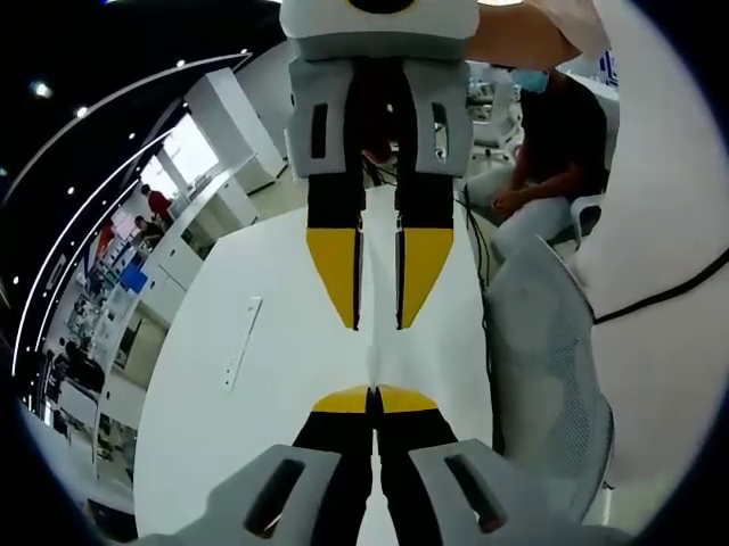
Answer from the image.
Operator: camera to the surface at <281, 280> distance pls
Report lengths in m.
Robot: Roughly 0.677 m.
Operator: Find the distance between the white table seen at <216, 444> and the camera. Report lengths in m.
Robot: Close to 0.383 m.
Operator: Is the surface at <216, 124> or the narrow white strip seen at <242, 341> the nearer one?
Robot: The narrow white strip seen at <242, 341>, it seems.
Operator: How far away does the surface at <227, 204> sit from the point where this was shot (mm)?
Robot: About 2647 mm.
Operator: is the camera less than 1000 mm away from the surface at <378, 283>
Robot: Yep
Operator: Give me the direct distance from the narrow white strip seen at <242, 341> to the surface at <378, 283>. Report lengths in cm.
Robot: They're about 40.6 cm apart.
